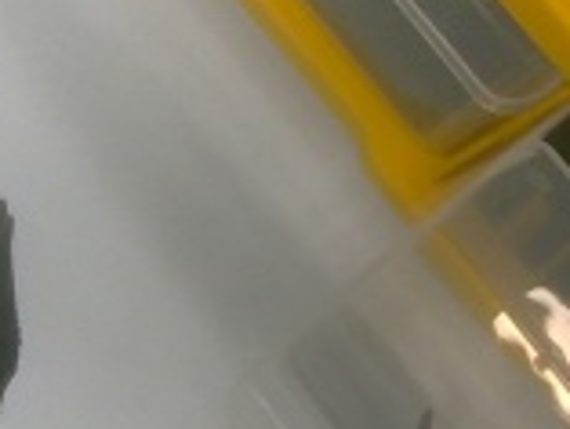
How big is the depth gap between the surface at (546,372) and the surface at (470,129) in mm? A rough figure will do. Don't use digits.
Forty millimetres.
Report the depth value at the surface at (332,372). (Unit: mm) A rough figure will do. Don't use digits.
Two hundred forty-five millimetres.
Tell me the distance from the camera to the surface at (128,114). (Unit: mm) A rough figure will do. Don't use digits.
Two hundred forty-eight millimetres.
What's the distance from my viewpoint to the surface at (404,172) in mm? A rough figure will do. Don't use digits.
Two hundred thirty-three millimetres.
i need the depth for the surface at (128,394)
(Unit: mm) A rough figure will do. Don't use digits.
Two hundred thirty-four millimetres.
Distance, the surface at (404,172) to the surface at (128,114) in mm? A rough figure will do. Don't use digits.
Eighty-eight millimetres.
What is the depth value of the surface at (259,299) in mm? A rough figure will do. Don't use digits.
Two hundred forty-five millimetres.
